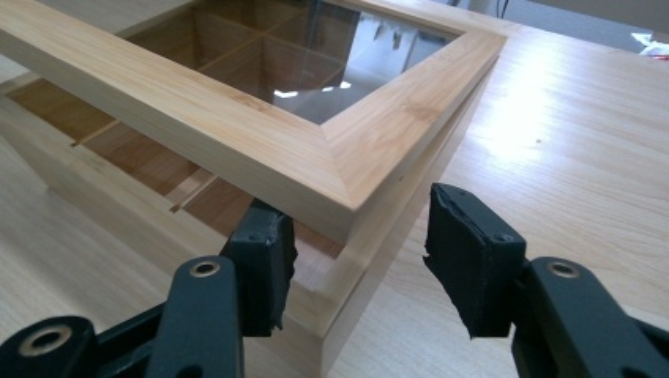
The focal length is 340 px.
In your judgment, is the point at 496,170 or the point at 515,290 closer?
the point at 515,290

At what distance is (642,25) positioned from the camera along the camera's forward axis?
1.269 meters

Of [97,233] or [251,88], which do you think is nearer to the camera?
[97,233]

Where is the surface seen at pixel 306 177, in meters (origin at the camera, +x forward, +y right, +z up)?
(0.075, -0.006, 0.003)

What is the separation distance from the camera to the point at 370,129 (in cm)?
9.4

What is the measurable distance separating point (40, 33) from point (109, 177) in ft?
0.194

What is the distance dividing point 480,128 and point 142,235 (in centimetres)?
27.2

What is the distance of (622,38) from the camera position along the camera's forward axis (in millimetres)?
1882

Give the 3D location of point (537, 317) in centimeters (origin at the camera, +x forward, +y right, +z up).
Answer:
(6.2, 3.7, -2.4)

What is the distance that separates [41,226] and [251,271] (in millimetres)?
227

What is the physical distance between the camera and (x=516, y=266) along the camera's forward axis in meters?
0.070

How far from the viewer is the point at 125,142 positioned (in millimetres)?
186

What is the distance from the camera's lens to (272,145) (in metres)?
0.082

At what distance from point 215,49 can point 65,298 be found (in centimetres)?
20.1

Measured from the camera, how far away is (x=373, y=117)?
10.0 cm

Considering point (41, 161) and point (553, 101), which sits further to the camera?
point (553, 101)

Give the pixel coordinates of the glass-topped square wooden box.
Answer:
[332, 158]

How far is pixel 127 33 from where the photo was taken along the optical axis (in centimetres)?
23.2
